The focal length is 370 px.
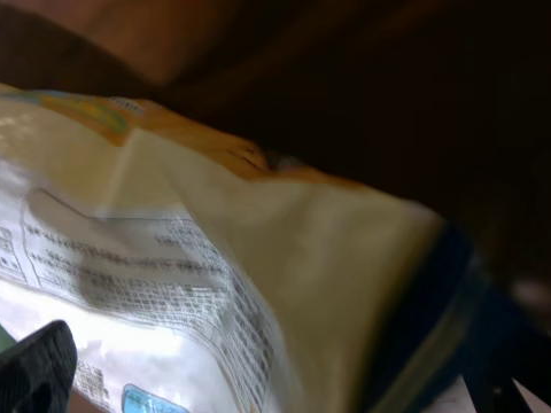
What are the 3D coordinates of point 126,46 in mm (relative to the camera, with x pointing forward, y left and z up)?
(115, 48, 51)

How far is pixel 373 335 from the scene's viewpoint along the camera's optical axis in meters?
0.080

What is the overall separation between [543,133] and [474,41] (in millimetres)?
24

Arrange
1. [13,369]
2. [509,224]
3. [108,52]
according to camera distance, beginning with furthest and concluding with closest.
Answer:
[108,52] → [509,224] → [13,369]

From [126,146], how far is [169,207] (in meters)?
0.021

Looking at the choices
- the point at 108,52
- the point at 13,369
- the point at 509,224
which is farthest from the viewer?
the point at 108,52

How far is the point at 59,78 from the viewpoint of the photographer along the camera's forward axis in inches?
5.24

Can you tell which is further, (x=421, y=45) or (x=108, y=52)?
(x=108, y=52)

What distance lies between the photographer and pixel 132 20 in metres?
0.111

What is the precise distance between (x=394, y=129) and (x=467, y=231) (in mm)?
30

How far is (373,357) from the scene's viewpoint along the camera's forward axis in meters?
0.081

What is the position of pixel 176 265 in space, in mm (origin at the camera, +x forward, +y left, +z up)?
(87, 24, -14)

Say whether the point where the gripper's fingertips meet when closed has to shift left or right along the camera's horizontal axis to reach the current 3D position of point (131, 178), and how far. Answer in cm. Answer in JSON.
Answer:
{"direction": "left", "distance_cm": 2.9}

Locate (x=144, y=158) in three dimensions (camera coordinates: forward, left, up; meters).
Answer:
(0.090, 0.032, 0.012)

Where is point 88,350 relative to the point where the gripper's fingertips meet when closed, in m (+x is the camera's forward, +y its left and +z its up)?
(0.012, 0.049, -0.008)

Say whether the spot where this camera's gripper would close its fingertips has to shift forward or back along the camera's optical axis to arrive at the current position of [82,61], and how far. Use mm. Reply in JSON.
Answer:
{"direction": "forward", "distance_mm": 31}

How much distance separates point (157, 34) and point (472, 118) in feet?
0.290

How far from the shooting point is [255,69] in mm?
100

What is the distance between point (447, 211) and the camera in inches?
3.65

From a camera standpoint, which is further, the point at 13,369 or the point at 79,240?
the point at 79,240

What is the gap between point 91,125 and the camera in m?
0.097

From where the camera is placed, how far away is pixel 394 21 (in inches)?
3.28

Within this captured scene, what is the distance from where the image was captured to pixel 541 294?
91 millimetres

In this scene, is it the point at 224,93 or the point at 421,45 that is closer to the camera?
the point at 421,45

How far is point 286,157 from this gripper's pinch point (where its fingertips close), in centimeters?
5.0
